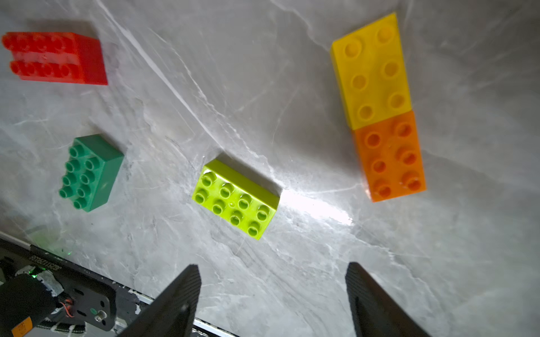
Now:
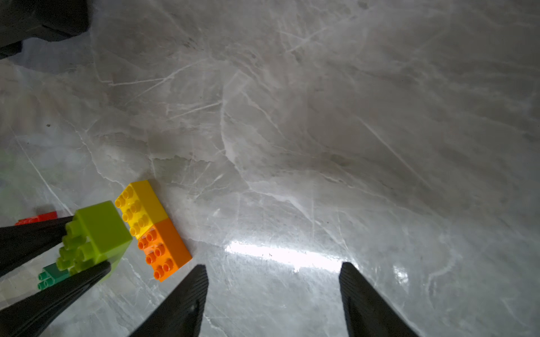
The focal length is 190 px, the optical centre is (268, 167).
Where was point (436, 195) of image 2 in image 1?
out of view
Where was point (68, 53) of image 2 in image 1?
out of view
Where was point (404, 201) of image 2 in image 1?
out of view
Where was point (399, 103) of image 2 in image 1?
out of view
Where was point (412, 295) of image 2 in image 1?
out of view
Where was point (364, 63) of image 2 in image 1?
out of view
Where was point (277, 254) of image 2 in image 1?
out of view
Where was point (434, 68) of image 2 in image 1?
out of view
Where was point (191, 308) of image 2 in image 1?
on the gripper
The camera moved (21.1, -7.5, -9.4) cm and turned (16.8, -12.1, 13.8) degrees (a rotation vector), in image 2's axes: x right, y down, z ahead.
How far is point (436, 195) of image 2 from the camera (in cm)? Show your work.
In image 1: out of view, so can't triangulate
Estimated depth: about 12.3 cm
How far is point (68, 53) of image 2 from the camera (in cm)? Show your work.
In image 1: out of view, so can't triangulate
Estimated depth: about 23.8 cm
